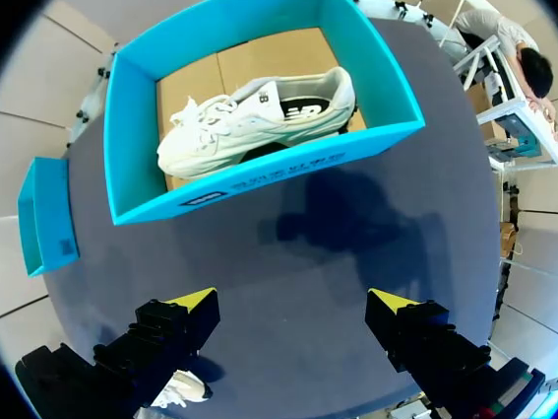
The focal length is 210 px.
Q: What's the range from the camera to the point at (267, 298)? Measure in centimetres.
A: About 32.5 cm from the camera.
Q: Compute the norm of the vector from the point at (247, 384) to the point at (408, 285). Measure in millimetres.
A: I'd say 401 mm.
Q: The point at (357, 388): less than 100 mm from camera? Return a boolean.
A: False
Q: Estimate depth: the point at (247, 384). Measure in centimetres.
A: Looks like 33.7 cm.
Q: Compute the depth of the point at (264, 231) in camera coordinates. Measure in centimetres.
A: Looks like 32.1 cm.
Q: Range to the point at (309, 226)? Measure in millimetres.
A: That's 315 mm.
